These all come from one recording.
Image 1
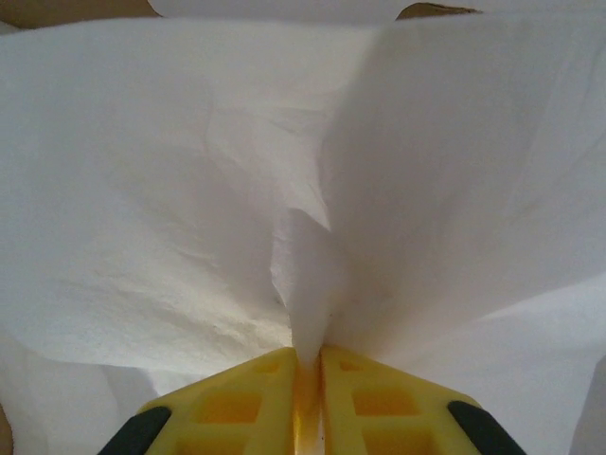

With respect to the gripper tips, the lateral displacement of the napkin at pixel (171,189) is 5.3 centimetres left.
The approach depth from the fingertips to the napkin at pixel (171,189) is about 6.6 centimetres.
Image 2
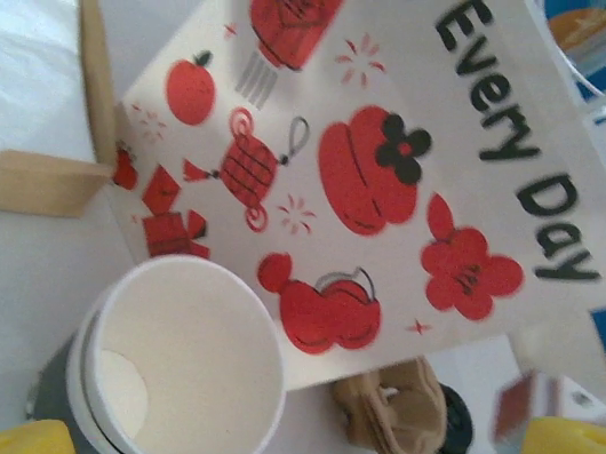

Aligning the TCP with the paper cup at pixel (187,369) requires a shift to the left.
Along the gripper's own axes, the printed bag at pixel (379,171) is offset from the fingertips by 3.7 centimetres right, 2.7 centimetres up and 12.6 centimetres forward.
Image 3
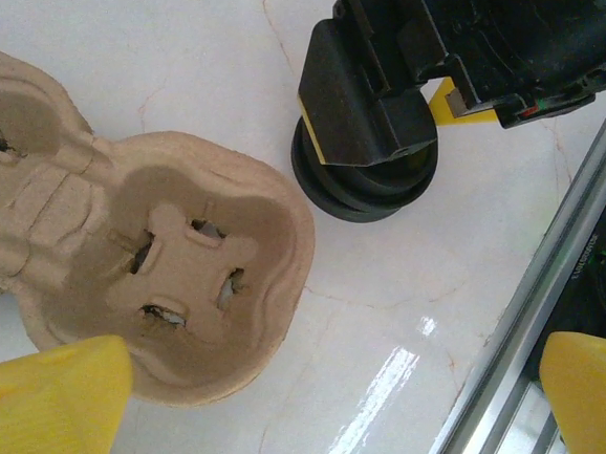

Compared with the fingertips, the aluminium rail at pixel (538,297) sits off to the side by 14.3 centimetres right.
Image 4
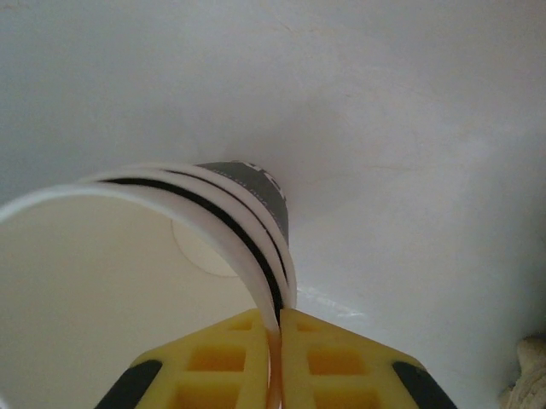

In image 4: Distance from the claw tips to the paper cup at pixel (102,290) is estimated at 7.9 centimetres.
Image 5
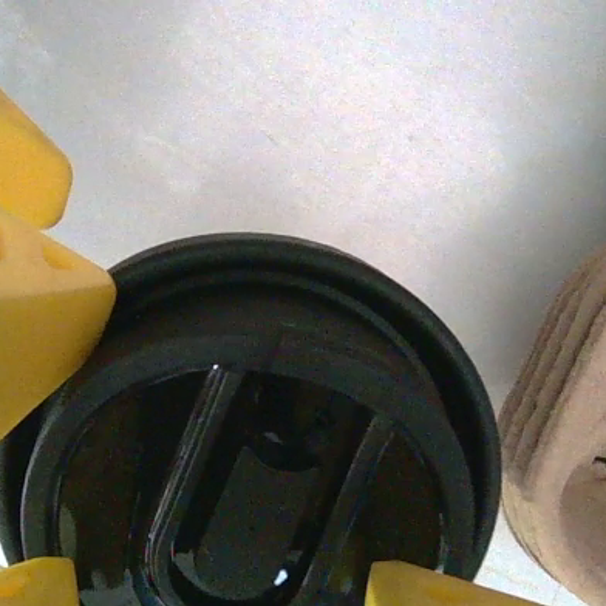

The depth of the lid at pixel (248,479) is 8.8 centimetres.
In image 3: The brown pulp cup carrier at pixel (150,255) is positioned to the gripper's left.
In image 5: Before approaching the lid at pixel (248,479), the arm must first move 0.4 centimetres right and 1.9 centimetres up.
